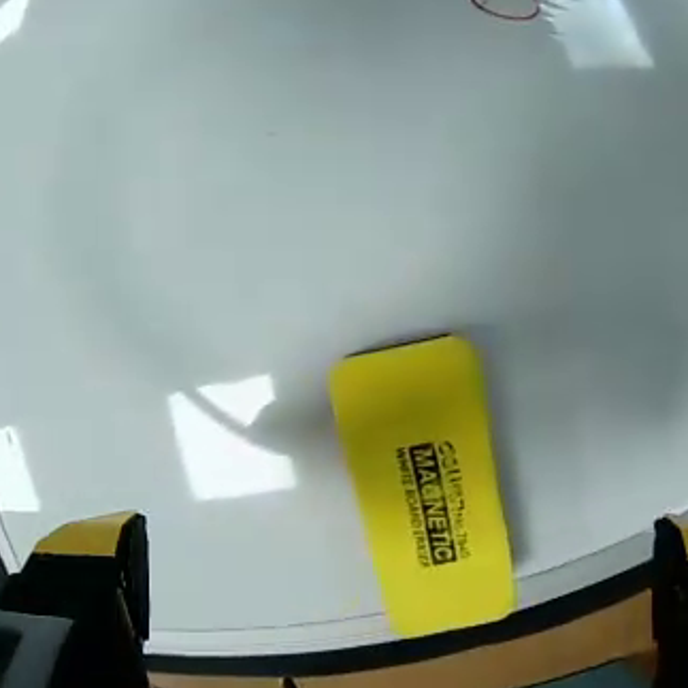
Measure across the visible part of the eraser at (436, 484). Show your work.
Real span ≈ 4.7 cm
Endpoints: (357, 501), (497, 472)
Span in pixels = sqrt((497 - 357)^2 + (501 - 472)^2) = 143 px
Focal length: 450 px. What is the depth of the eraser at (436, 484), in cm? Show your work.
Distance from the camera = focal length * real span / span in pixels = 450 * 4.7 / 143 = 14.8 cm
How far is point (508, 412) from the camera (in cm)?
16.8
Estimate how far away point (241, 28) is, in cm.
16.6
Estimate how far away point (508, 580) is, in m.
0.14
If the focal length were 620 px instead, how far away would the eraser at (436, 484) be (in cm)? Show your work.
Distance from the camera = focal length * real span / span in pixels = 620 * 4.7 / 143 = 20.4 cm
